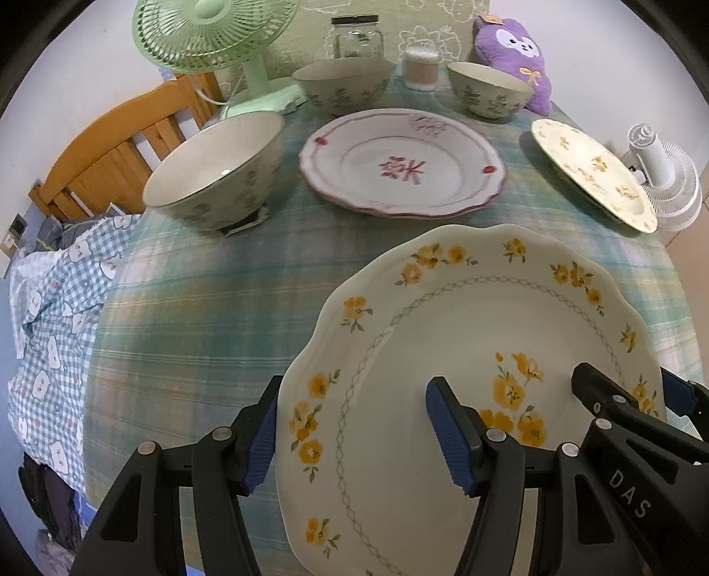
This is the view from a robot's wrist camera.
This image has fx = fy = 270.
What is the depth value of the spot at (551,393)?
around 117 millimetres
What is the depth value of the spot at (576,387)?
around 108 millimetres
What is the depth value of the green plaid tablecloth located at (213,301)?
around 187 millimetres
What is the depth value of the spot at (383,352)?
around 123 millimetres
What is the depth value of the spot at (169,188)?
around 174 millimetres
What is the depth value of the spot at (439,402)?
around 98 millimetres
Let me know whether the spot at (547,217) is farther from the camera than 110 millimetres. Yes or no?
yes
